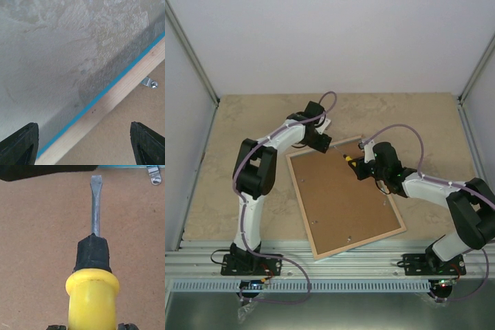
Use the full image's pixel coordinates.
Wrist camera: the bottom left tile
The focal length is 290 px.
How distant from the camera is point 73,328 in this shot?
90mm

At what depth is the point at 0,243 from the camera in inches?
9.89

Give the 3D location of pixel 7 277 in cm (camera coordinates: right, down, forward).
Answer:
(-5.9, 2.4, 23.2)

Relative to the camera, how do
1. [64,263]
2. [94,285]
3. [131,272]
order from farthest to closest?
1. [64,263]
2. [131,272]
3. [94,285]

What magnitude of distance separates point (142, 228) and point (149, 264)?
0.03 metres

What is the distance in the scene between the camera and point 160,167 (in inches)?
8.74

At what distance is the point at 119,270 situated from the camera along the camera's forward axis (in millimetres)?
198

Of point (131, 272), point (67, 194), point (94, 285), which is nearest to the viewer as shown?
point (94, 285)

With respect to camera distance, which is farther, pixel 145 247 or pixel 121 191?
pixel 121 191

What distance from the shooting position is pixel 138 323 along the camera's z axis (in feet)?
0.59

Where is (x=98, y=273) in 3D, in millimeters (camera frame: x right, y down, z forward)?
(5, 9, 99)

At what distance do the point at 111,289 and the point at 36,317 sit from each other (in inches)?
4.71

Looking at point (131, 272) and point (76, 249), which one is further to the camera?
point (76, 249)

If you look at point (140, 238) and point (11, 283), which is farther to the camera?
point (11, 283)

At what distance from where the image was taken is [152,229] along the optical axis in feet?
0.66

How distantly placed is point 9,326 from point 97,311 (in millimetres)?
137

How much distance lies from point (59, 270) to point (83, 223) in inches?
1.64

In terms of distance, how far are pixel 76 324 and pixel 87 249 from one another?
0.03 meters

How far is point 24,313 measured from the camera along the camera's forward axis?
8.30 inches

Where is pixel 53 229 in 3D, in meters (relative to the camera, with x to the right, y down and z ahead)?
(-0.024, -0.015, 0.235)

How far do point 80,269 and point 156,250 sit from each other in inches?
4.16

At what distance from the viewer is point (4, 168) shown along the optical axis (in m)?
0.16

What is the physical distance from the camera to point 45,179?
0.870 ft
